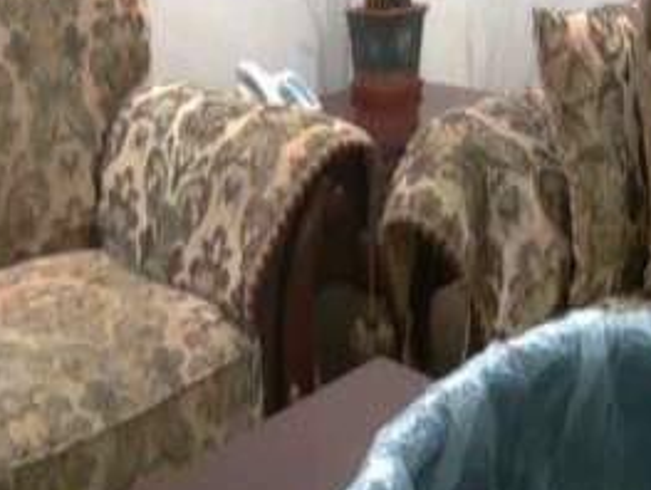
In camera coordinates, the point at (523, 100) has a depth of 61.5 in.
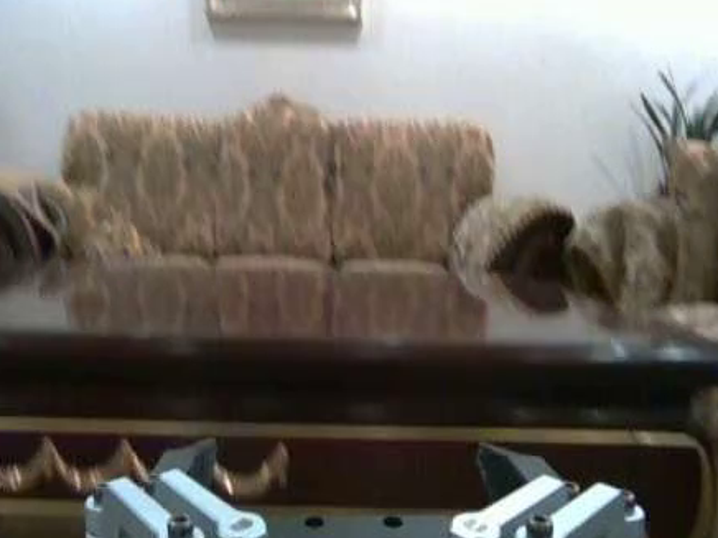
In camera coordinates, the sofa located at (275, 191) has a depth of 98.1 in.
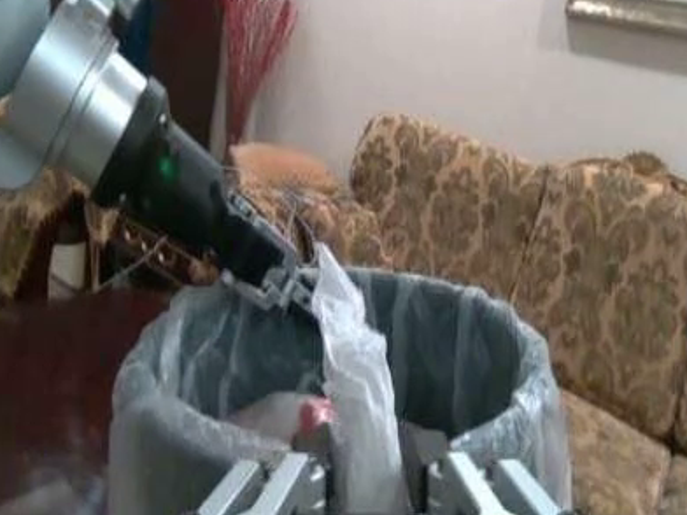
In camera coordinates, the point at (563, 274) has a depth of 73.9 in.
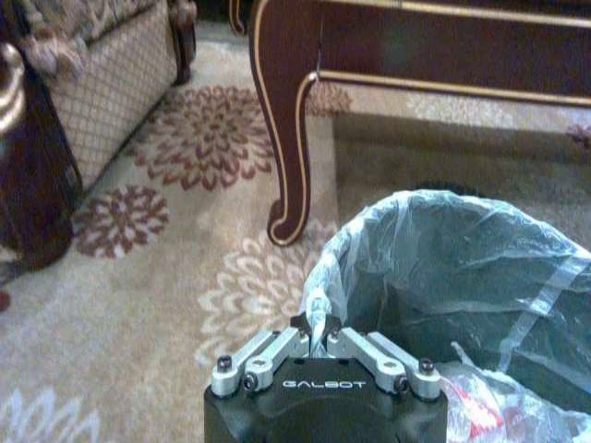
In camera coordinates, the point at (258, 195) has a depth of 33.6 in.
